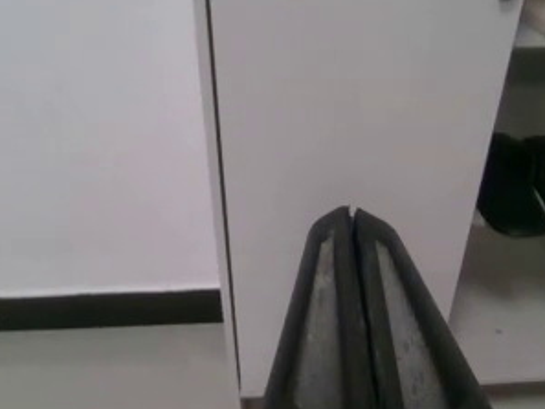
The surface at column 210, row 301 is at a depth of 96 centimetres.
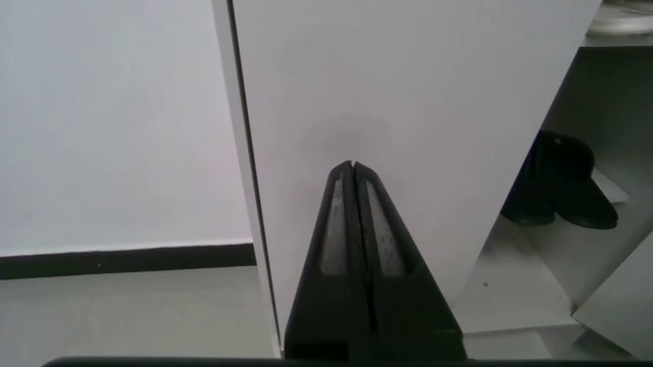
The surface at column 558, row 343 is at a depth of 57 centimetres.
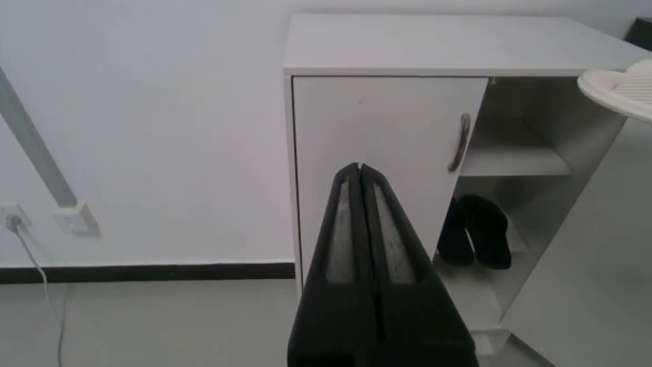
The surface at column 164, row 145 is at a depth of 77 centimetres.
